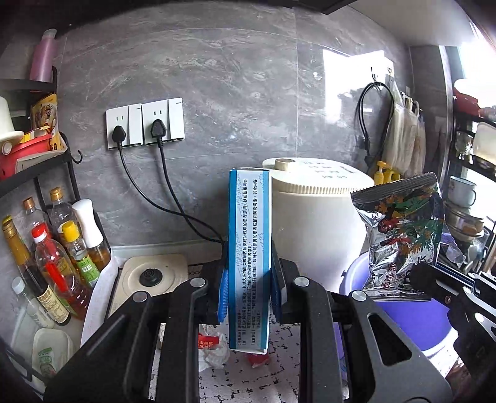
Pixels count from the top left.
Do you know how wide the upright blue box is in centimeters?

Around 2.2 cm, I'd say.

